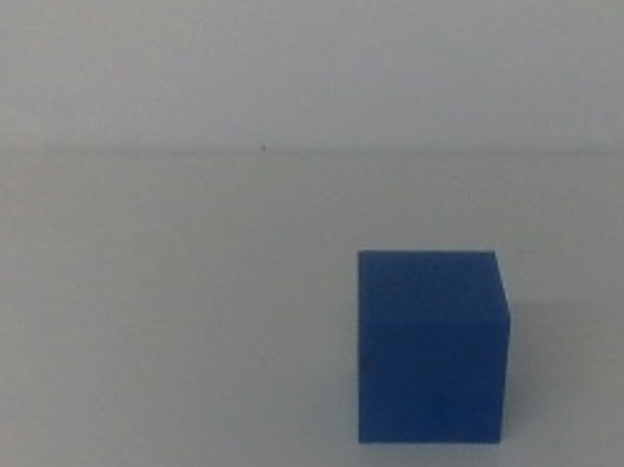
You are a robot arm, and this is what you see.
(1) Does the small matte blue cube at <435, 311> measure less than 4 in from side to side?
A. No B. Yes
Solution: B
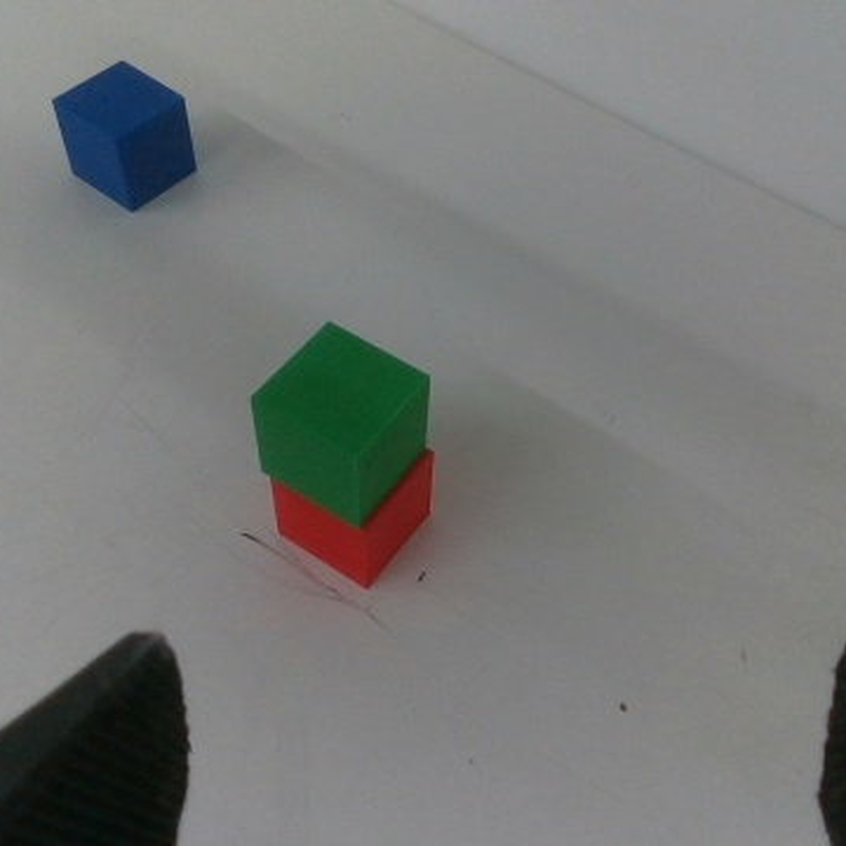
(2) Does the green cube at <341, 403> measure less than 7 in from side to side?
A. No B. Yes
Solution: B
